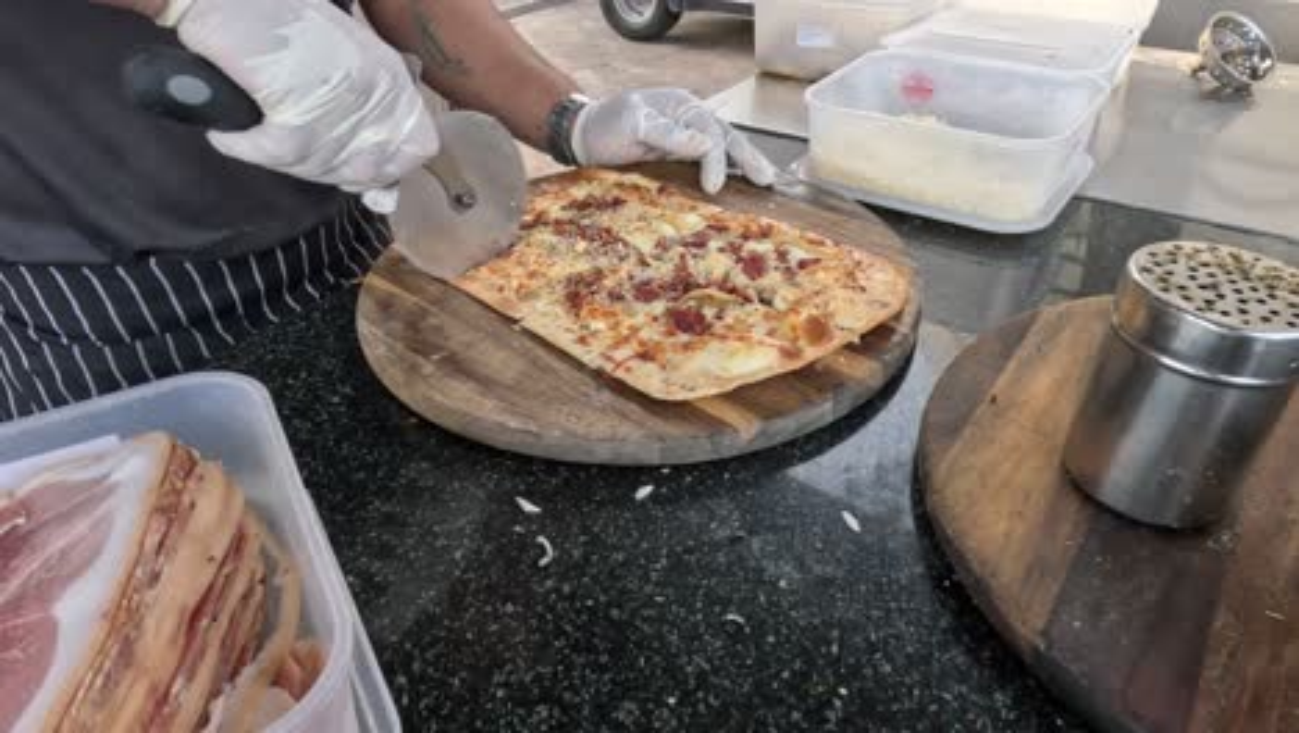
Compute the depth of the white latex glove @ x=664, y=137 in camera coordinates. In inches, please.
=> 33.2 in
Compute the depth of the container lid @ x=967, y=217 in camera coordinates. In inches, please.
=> 32.9 in
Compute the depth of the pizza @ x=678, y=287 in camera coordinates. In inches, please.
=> 29.7 in
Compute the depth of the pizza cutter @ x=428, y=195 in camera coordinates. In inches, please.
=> 29.9 in
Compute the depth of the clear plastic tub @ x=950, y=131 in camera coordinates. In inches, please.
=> 31.5 in
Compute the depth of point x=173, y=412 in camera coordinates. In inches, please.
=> 21.5 in
